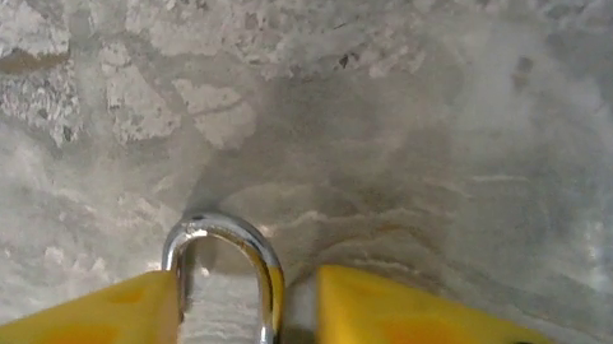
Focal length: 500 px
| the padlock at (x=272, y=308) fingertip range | 0.6 centimetres |
